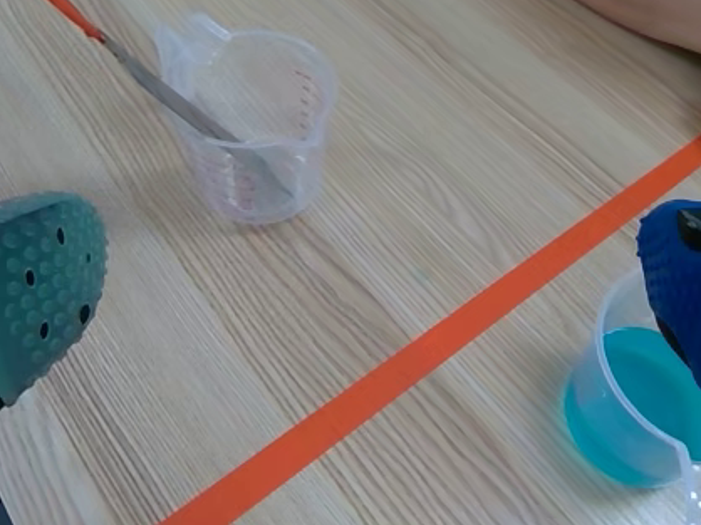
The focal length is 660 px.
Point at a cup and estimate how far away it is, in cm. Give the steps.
Position in the image: (260, 83)
Endpoints: (221, 214), (252, 30)
Size in the image = √((252 − 221)² + (214 − 30)²) = 187 px
Real size ≈ 10.8 cm
Distance = focal length × real size ÷ size in the image = 660 × 10.8 ÷ 187 = 38.1 cm
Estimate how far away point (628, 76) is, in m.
0.541
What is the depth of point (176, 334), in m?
0.354
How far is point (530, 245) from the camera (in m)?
0.422
